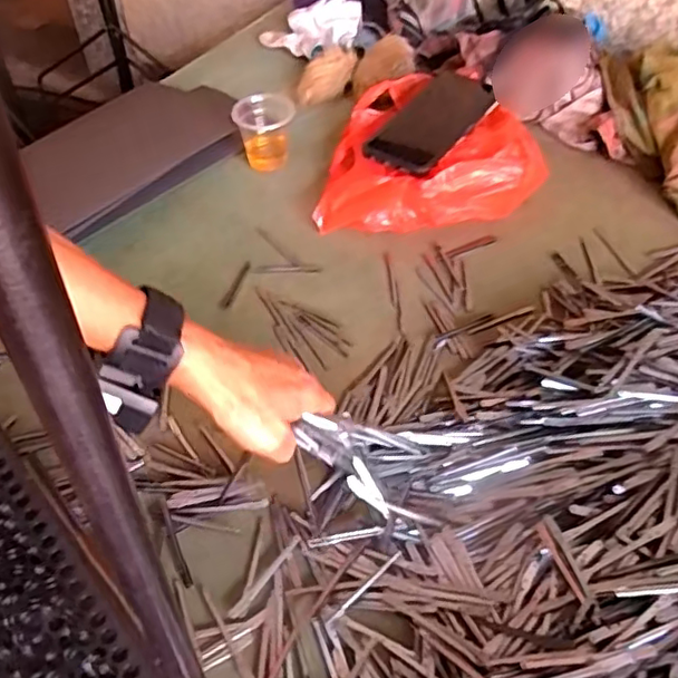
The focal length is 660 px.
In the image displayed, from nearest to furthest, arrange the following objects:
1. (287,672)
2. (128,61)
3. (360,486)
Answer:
(287,672) < (360,486) < (128,61)

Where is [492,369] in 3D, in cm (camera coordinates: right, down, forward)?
(12.7, 2.5, 54.7)

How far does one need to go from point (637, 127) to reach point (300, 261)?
0.387 metres

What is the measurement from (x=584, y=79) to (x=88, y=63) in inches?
41.80

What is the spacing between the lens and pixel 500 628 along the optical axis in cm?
39.0

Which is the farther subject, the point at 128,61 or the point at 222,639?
the point at 128,61

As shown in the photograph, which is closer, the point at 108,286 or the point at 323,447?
the point at 108,286

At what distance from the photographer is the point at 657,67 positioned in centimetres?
70.0

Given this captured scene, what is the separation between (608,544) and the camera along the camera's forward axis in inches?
15.81

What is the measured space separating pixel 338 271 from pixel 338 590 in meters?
0.311

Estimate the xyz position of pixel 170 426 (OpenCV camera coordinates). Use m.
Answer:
(-0.133, 0.069, 0.514)

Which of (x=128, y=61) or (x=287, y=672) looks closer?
(x=287, y=672)

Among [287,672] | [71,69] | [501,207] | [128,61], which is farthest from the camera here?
[71,69]

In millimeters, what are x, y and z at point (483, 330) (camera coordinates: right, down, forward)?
(125, -7, 575)

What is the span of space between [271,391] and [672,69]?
1.877 ft

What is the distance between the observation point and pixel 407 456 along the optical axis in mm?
473

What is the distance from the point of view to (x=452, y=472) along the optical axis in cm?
46.9

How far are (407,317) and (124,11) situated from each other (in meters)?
1.097

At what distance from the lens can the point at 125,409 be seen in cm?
38.7

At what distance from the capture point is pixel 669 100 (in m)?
0.685

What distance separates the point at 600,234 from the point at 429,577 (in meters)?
0.413

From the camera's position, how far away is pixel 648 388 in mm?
463

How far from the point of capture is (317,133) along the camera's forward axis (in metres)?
0.792
